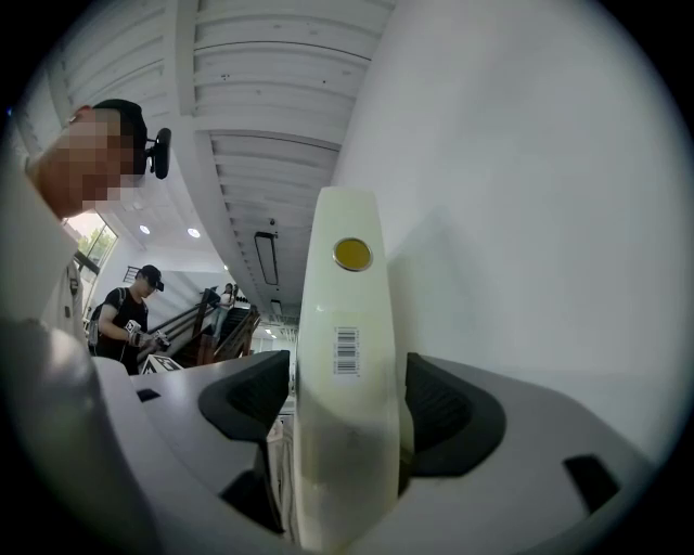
From the viewpoint of this photo, the spot at pixel [291, 245] is 8.0 feet away.
Along the camera's viewing axis, the spot at pixel [378, 181] is 1.1 feet out.
Comparing the spot at pixel [282, 345] with the spot at pixel [259, 189], the object at greater depth is the spot at pixel [282, 345].
